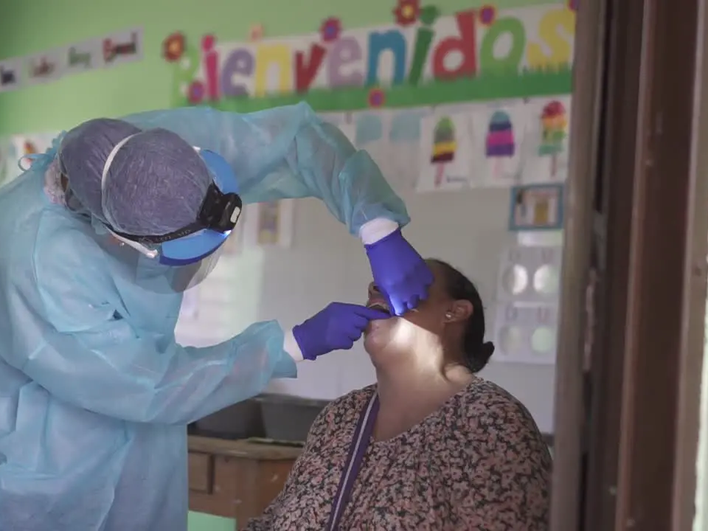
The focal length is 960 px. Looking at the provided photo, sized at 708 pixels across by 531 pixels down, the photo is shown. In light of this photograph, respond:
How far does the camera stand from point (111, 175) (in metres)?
1.57

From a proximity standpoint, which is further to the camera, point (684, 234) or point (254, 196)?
point (254, 196)

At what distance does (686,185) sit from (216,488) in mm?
2359

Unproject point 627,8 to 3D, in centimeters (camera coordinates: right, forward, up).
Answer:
(23, 80, 21)

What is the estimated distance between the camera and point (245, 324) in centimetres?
356

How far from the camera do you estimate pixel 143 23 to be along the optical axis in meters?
3.91

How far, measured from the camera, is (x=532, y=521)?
1.44 m

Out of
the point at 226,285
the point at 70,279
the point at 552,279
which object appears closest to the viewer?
the point at 70,279

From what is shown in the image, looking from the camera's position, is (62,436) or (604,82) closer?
(604,82)

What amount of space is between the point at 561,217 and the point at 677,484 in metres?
2.22

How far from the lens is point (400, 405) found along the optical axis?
1.75m

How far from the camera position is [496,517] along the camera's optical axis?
145 cm

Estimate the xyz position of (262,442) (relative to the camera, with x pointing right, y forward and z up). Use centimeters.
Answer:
(-28, 297, -55)

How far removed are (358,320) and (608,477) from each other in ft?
3.33

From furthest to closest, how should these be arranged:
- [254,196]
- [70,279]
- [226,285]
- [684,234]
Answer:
[226,285] → [254,196] → [70,279] → [684,234]

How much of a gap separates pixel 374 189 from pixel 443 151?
143 cm

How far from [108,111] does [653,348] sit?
11.7ft

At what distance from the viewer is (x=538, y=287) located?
2.96m

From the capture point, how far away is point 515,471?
148 centimetres

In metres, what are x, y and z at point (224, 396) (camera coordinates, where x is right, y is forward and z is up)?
(-0.22, 1.65, -0.23)

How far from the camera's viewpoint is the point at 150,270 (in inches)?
67.9

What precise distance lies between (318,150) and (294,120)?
8cm

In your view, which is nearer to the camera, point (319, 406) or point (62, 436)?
point (62, 436)
